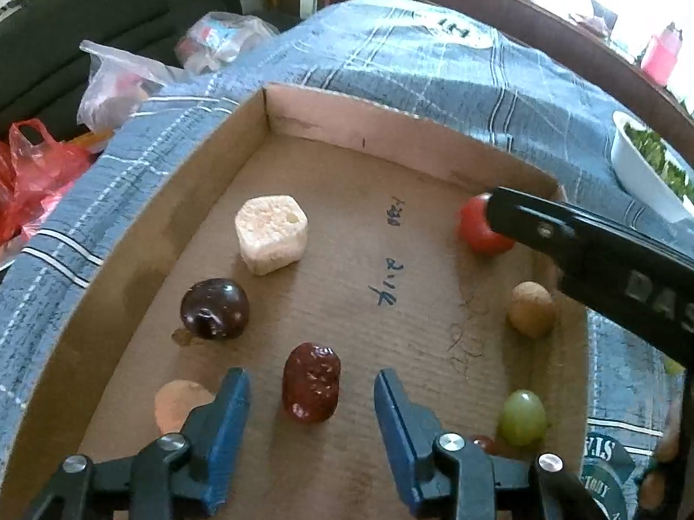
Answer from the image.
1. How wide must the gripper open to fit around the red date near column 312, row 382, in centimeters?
2.1 centimeters
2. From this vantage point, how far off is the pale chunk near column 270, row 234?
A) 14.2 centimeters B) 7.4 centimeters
A
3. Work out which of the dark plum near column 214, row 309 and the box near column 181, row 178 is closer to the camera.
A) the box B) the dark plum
B
